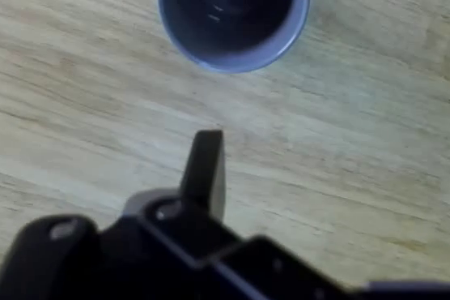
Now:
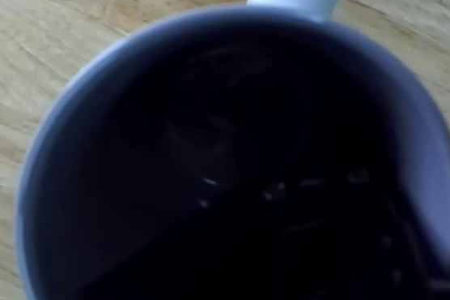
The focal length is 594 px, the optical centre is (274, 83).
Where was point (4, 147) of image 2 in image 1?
[52, 21]
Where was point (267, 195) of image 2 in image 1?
on the gripper
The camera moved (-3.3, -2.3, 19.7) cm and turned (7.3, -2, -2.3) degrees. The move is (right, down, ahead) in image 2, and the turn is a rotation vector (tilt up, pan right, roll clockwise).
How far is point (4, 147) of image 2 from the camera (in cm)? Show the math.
Match in image 1: (52, 21)
Lens distortion: small
Corrected for the turn = (52, 21) rotated by (-7.3, 2, 2.3) degrees = (78, 89)
Parallax in x = 78 − 4 = 74 px
Pixels from centre = 78 − 274 = -196 px
Depth = (focal length × move right − pixels from centre × move ahead) ÷ parallax = (594 × (-3.3) − (-196) × 19.7) ÷ 74 = (-1960.2 − (-3861.2)) ÷ 74 = 1901 ÷ 74 = 25.7 cm
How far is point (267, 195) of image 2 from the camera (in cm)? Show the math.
Match in image 1: it moves with the camera, so can't triangulate
Depth by eye ≈ 11.8 cm
